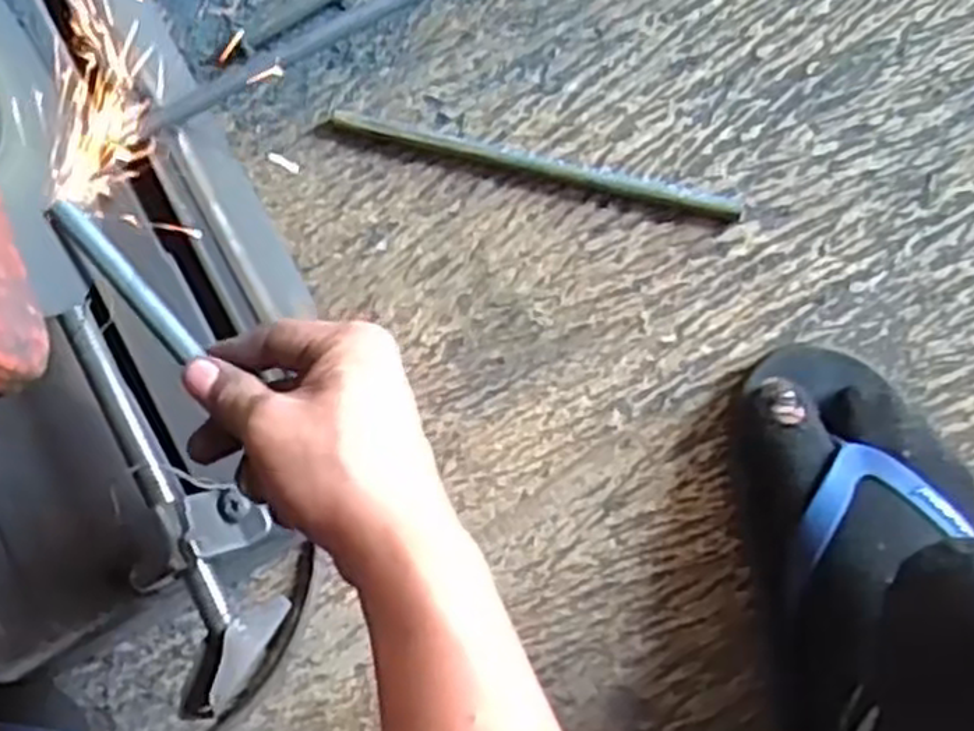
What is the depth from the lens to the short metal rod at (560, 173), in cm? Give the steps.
Edge pixels: (326, 119), (743, 213)
Actual size across the view ≈ 25.7 cm
Size in pixels = √((743 - 326)² + (213 - 119)²) = 427 px
Focal length ≈ 960 px
Depth = focal length · actual size / size in pixels = 960 · 25.7 / 427 = 57.8 cm
